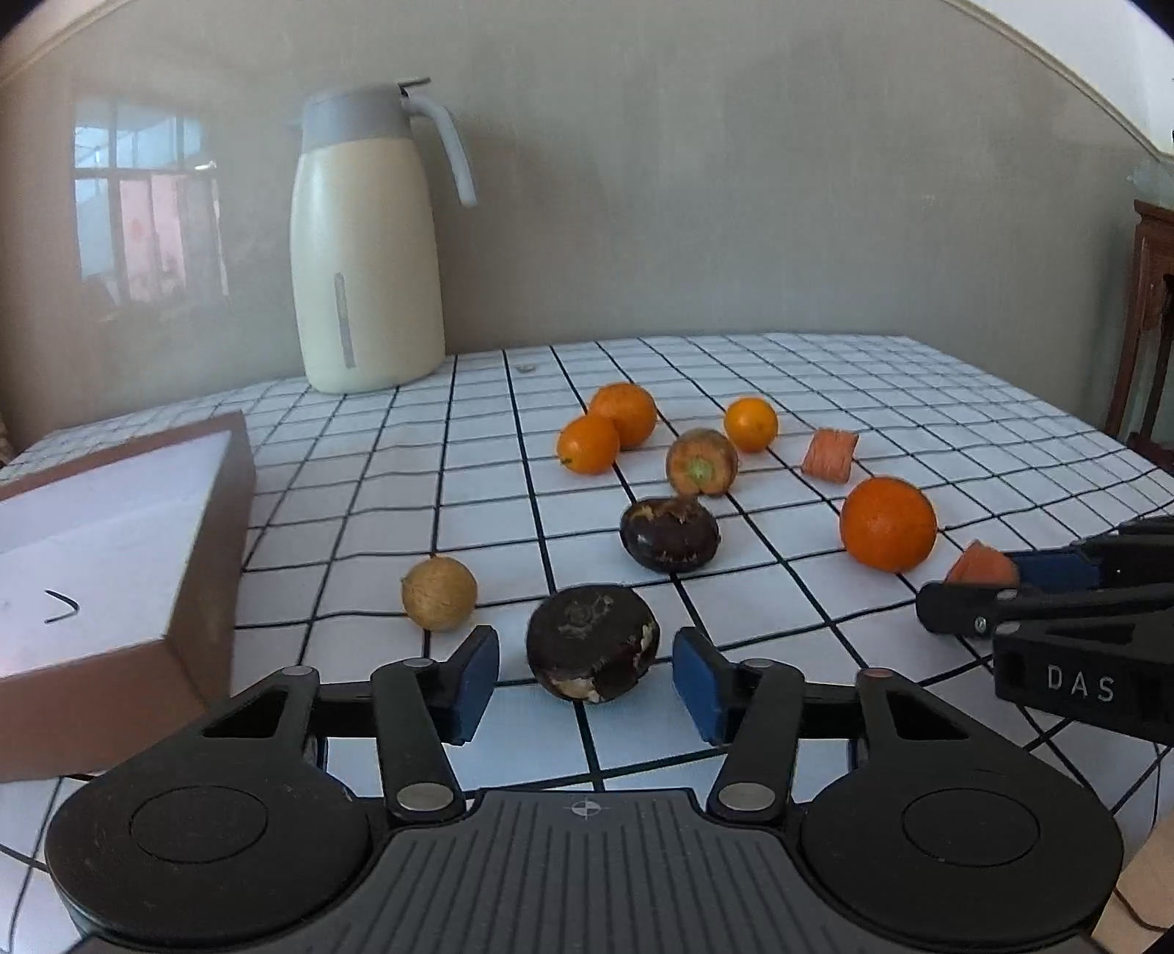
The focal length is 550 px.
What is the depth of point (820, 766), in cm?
13.0
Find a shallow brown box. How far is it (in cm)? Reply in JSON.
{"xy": [132, 534], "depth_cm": 23.8}
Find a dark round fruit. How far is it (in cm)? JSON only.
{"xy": [593, 641], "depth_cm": 15.1}
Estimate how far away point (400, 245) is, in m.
0.398
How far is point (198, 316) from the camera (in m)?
0.467
